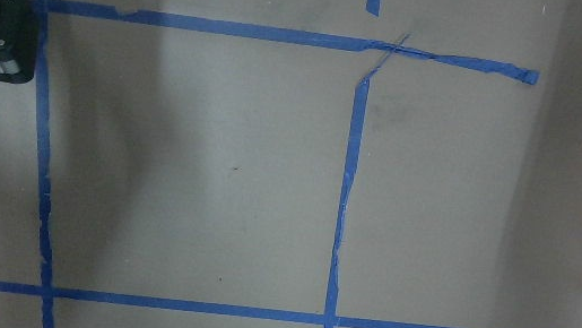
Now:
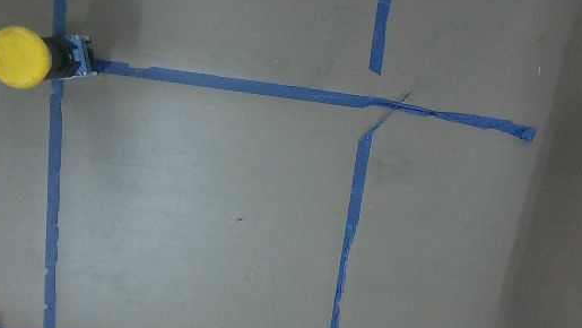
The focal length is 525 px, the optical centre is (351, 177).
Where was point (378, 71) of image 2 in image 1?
[375, 13]
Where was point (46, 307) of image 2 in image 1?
[43, 258]
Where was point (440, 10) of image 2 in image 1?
out of view
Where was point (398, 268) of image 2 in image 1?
[397, 217]
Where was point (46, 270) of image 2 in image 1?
[41, 222]
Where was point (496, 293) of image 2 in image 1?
[496, 241]
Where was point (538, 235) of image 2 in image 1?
[539, 182]
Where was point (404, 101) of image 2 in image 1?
[402, 44]
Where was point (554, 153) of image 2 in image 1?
[557, 97]
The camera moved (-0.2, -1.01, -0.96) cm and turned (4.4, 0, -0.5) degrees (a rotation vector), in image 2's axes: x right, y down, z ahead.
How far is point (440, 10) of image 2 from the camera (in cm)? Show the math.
Match in image 1: out of view, so can't triangulate
Depth by eye ≈ 40.4 cm
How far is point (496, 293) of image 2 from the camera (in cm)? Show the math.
Match in image 1: (496, 241)
Lens distortion: small
Without the rotation = (496, 241) rotated by (-4.4, 0, 0.5) degrees = (497, 284)
Shift in y = 284 - 293 = -9 px, too small to triangulate
Depth by eye ≈ 44.8 cm
